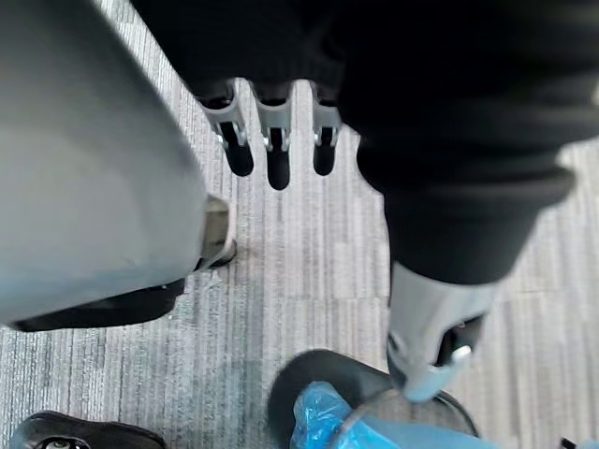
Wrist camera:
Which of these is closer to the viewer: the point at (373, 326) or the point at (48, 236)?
Comparing how far the point at (373, 326) and the point at (48, 236) are from the camera, the nearer is the point at (48, 236).

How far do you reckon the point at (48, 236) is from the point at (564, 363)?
The distance of the point at (48, 236) from the point at (564, 363) is about 104.9 centimetres.

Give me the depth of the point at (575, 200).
The distance from the camera to the point at (575, 200) is 84.8 centimetres.

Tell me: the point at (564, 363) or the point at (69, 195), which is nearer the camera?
The nearer to the camera, of the point at (564, 363) and the point at (69, 195), is the point at (69, 195).

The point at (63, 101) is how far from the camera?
The distance from the camera to the point at (63, 101) is 6.6 centimetres.

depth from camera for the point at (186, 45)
From the lens, the point at (186, 45) is about 6.1 centimetres away.

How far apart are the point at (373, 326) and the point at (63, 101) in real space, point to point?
In the real scene, the point at (373, 326) and the point at (63, 101) are separated by 55.9 centimetres, point to point.

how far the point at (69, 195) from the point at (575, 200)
The distance separating the point at (69, 195) and the point at (575, 200) is roughly 115.2 centimetres.

